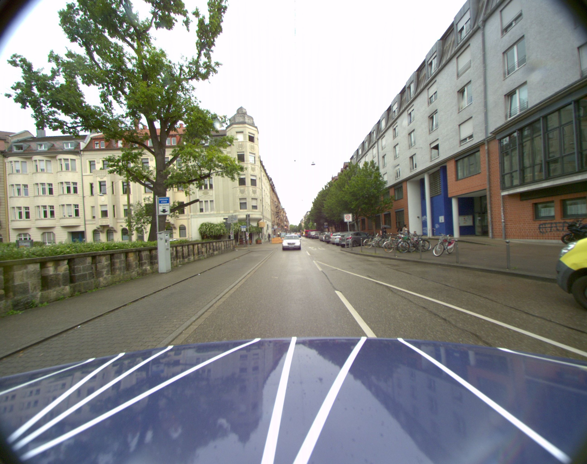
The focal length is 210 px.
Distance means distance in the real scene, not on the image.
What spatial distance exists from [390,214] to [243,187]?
22347 mm

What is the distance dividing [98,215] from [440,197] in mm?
45754

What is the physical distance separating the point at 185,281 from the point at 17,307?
3.71 m

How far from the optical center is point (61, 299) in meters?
5.20

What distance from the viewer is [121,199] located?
32335mm

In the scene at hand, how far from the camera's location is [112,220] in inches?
1247

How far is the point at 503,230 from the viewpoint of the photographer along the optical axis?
45.0 feet

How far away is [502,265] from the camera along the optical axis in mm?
7986

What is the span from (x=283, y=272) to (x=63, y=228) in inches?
1691

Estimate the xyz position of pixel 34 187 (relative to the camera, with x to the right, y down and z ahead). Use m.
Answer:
(-40.64, -7.25, 32.24)

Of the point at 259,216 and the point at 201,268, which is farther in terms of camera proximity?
the point at 259,216

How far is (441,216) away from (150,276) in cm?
2391

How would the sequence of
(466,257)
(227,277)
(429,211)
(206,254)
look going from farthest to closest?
(429,211) > (206,254) > (466,257) > (227,277)

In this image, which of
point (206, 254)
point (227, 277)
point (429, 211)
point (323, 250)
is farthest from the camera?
point (429, 211)

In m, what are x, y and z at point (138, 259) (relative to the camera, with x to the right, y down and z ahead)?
(-5.94, 0.95, 7.85)

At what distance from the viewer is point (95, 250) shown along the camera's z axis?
667 centimetres

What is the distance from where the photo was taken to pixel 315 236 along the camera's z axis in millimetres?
50941

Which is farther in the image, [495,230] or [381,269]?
[495,230]

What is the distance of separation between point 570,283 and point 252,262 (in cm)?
1153

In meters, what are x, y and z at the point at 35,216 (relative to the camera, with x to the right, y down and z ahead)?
(-40.54, -2.82, 32.30)

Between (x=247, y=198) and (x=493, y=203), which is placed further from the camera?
(x=247, y=198)

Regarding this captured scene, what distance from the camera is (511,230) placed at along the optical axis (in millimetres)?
13361

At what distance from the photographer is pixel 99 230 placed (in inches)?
1259
